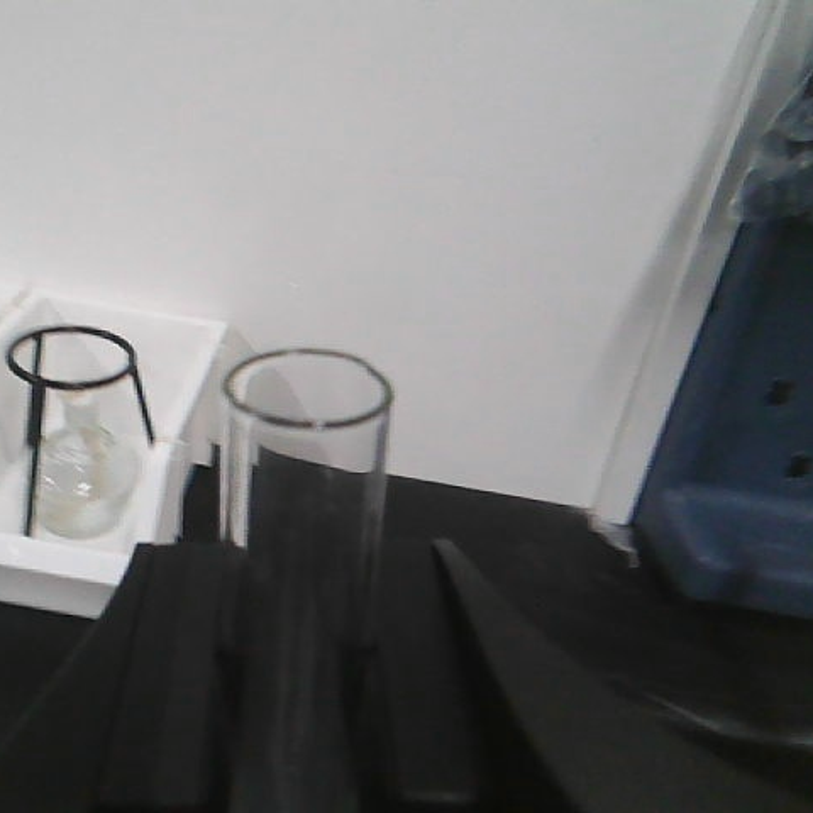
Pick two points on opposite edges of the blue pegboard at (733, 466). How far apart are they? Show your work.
True size ≈ 23.9 cm
Edges: (733, 246), (733, 603)
Size in pixels = 603 - 246 = 357 px
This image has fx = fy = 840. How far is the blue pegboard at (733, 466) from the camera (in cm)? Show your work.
Depth = focal length × true size / size in pixels = 840 × 23.9 / 357 = 56.2 cm
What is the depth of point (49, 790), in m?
0.068
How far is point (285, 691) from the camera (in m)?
0.096
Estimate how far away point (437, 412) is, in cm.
66.1
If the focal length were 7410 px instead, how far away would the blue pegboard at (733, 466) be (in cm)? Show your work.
Depth = focal length × true size / size in pixels = 7410 × 23.9 / 357 = 496.1 cm
